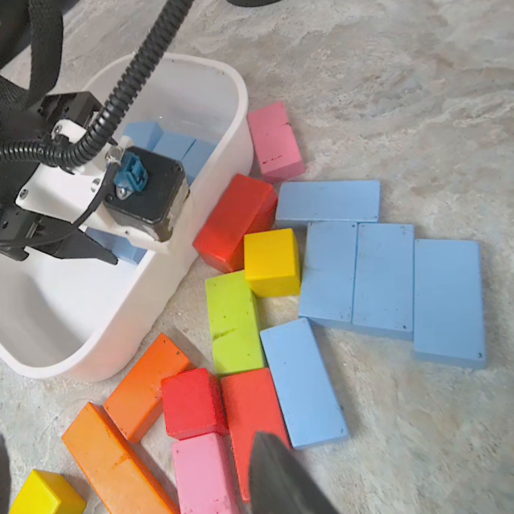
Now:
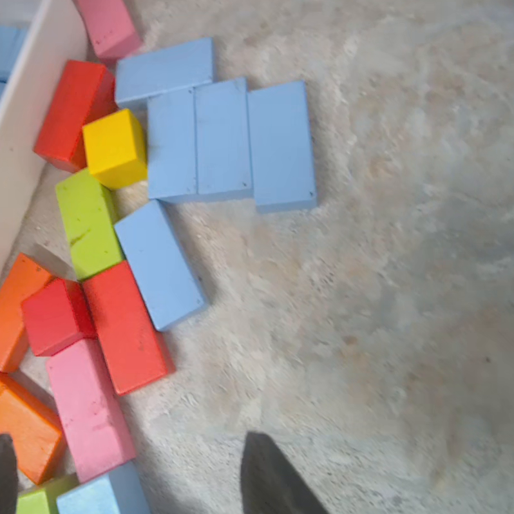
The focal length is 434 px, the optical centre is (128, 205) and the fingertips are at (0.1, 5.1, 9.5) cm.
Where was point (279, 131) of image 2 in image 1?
[446, 284]
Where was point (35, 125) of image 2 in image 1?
[199, 223]
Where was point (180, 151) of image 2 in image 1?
[336, 278]
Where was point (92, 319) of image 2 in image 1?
[226, 416]
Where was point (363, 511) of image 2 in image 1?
out of view
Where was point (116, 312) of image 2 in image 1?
[252, 416]
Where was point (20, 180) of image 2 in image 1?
[175, 267]
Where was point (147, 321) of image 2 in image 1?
[283, 435]
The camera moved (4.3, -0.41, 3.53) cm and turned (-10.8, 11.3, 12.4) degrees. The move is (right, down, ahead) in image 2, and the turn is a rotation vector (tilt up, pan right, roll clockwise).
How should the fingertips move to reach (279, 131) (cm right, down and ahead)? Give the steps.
In image 1: (446, 284)
Lens distortion: small
With the camera's turn undone = (446, 284) rotated by (10.8, -11.3, -12.4) degrees = (329, 144)
Disparity in x = 329 - 279 = 50 px
Pixels from centre = 329 - 128 = 201 px
Depth = (focal length * move right - pixels from centre * move ahead) / disparity = (434 * 4.3 - 201 * 3.53) / 50 = (1866.2 - 709.53) / 50 = 1156.67 / 50 = 23.1 cm
Right of the camera: about 8.1 cm
Down from the camera: about -3.7 cm
Offset = (right, down, depth) - fingertips = (8.1, -3.7, 23.1) - (0.1, 5.1, 9.5) = (8.0, -8.8, 13.6) cm
Between the fingers? no
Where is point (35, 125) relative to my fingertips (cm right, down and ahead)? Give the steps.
In image 1: (199, 223)
Lens distortion: small
With the camera's turn undone = (199, 223) rotated by (10.8, -11.3, -12.4) degrees = (107, 135)
Disparity in x = 107 - 35 = 72 px
Pixels from centre = 107 - 128 = -21 px
Depth = (focal length * move right - pixels from centre * move ahead) / disparity = (434 * 4.3 - (-21) * 3.53) / 72 = (1866.2 - (-74.13)) / 72 = 1940.33 / 72 = 26.9 cm
Right of the camera: about -5.7 cm
Down from the camera: about -4.6 cm
Offset = (right, down, depth) - fingertips = (-5.7, -4.6, 26.9) - (0.1, 5.1, 9.5) = (-5.8, -9.7, 17.4) cm
Between the fingers? no
